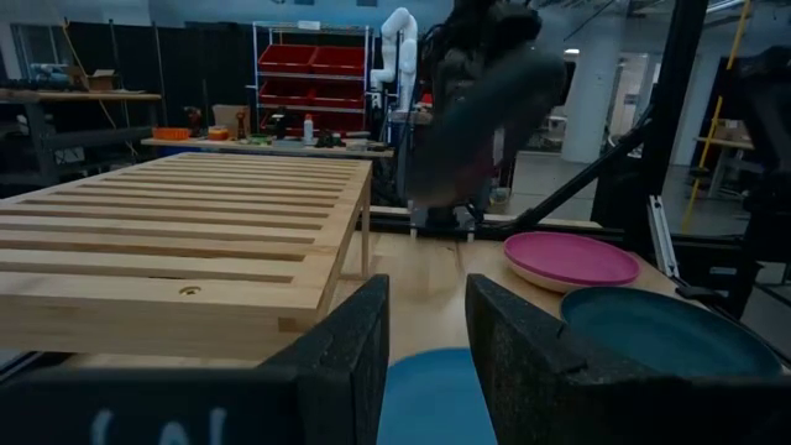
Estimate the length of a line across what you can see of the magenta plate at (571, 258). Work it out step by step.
Physical size ≈ 19.1 cm
Edges: (506, 259), (639, 269)
Apparent size = √((639 - 506)² + (269 - 259)²) = 133 px
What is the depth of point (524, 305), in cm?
8.4
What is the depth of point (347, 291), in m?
0.528
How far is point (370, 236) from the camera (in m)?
0.735
